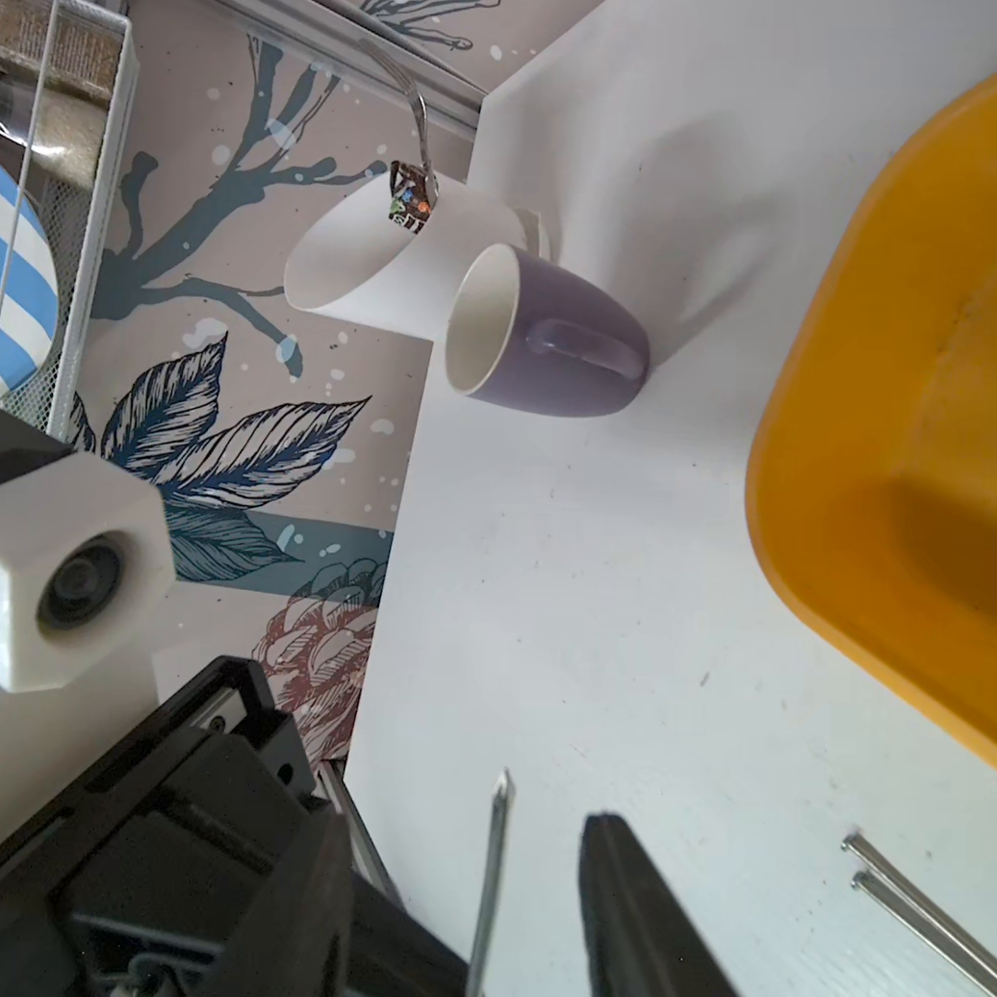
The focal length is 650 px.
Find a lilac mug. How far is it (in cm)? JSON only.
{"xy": [546, 347], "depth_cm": 32.8}
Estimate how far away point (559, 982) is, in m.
0.357
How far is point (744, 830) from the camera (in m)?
0.277
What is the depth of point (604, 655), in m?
0.371
